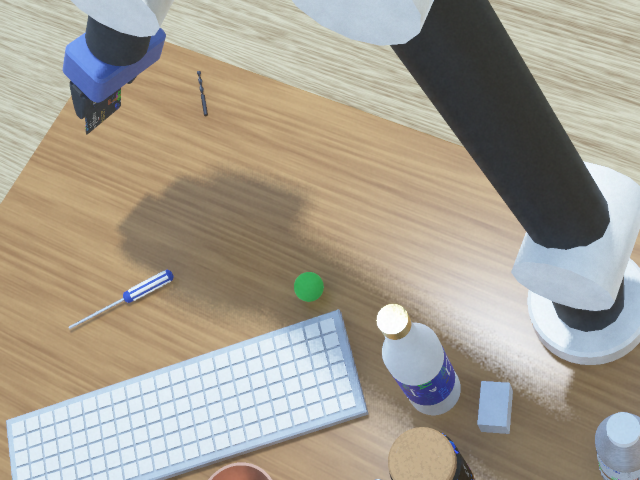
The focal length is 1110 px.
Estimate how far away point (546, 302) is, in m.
1.216
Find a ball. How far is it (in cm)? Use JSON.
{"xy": [308, 286], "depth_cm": 130.1}
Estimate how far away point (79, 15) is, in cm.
243.5
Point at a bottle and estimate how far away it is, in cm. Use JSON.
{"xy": [418, 362], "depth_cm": 109.6}
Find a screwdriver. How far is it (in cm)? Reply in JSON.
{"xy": [137, 292], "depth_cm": 138.1}
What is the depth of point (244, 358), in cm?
130.6
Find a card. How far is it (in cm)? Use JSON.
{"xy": [102, 111], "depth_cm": 126.4}
